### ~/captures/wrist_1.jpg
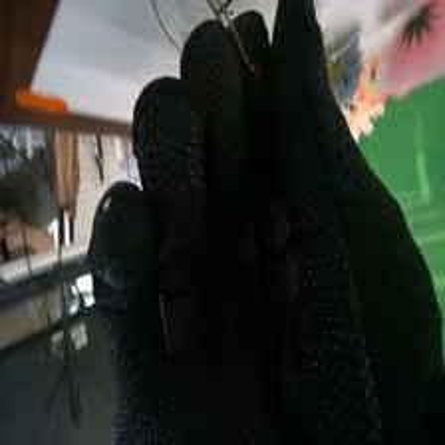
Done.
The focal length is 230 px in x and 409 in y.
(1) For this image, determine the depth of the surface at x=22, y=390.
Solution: 47.5 cm
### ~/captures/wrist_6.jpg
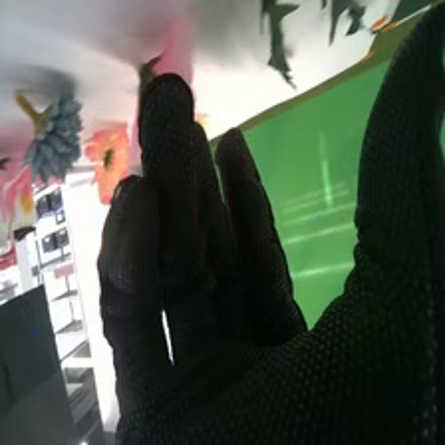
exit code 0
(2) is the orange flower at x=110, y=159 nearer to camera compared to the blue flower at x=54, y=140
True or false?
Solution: false
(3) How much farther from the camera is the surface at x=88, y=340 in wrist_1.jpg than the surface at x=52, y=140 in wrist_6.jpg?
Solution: 43.6 cm
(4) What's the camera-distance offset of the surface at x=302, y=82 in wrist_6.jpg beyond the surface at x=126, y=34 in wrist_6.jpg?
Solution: 17.3 cm
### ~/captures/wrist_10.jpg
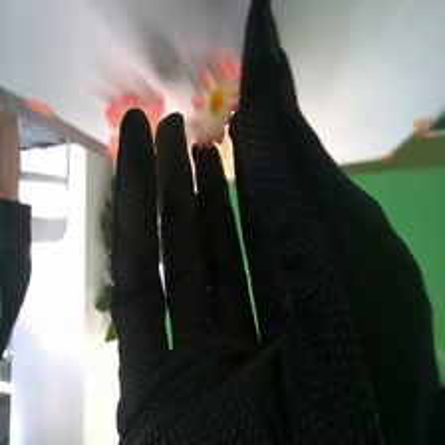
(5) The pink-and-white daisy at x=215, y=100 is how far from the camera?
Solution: 13.5 cm
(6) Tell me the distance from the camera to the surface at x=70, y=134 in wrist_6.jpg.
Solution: 11.9 cm
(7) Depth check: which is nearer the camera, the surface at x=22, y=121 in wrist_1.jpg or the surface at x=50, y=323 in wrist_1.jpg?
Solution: the surface at x=22, y=121 in wrist_1.jpg
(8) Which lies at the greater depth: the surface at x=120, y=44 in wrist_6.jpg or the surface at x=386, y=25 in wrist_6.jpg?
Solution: the surface at x=386, y=25 in wrist_6.jpg
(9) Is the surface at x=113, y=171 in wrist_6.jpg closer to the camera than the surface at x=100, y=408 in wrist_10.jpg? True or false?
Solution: true
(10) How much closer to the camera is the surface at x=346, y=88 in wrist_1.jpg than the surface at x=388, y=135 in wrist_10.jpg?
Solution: 6.0 cm
